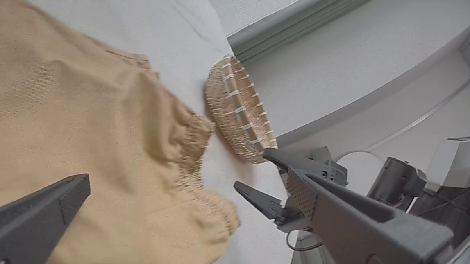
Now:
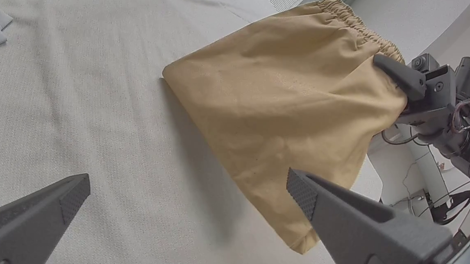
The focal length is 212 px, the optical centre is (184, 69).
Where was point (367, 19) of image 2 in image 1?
[302, 60]
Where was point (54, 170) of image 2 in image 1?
out of view
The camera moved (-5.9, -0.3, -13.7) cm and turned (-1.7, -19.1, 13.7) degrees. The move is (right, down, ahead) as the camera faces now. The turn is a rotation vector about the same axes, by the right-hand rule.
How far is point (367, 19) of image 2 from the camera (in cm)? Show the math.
Match in image 1: (302, 60)
Lens distortion: too large to triangulate
Estimated depth ≈ 144.8 cm
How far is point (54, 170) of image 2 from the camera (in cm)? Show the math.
Match in image 1: out of view, so can't triangulate
Estimated depth ≈ 15.4 cm
